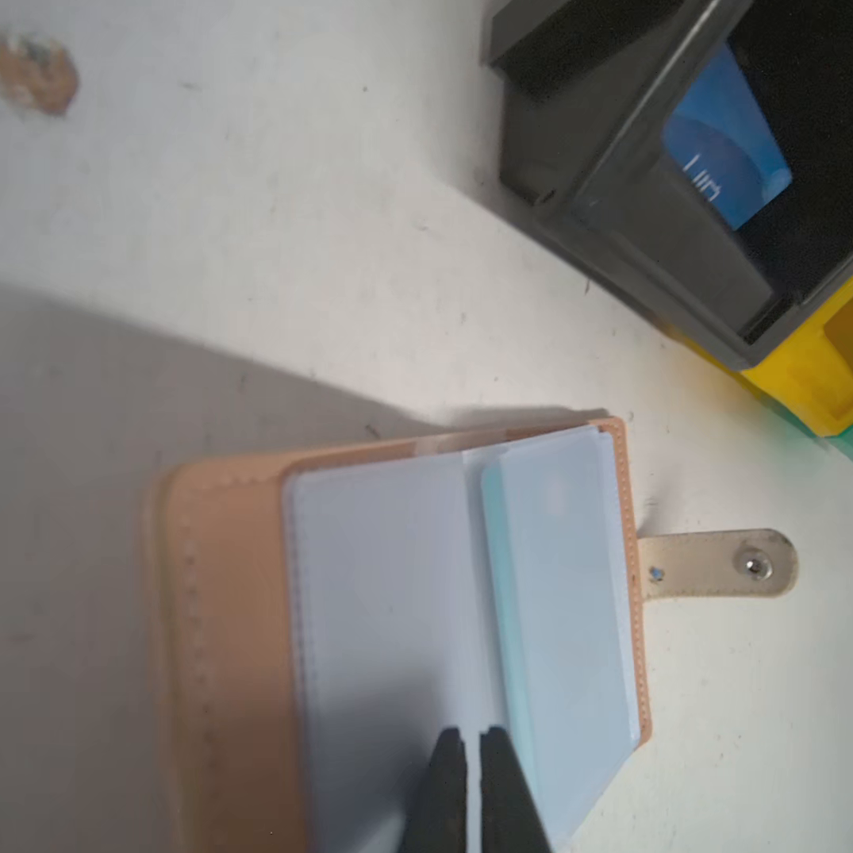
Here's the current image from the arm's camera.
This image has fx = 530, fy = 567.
Image-frame vertical shift to point the fingers at the card holder seen at (220, 589): up
L/R offset from the jaws to the card holder seen at (220, 589): 3.4 centimeters to the left
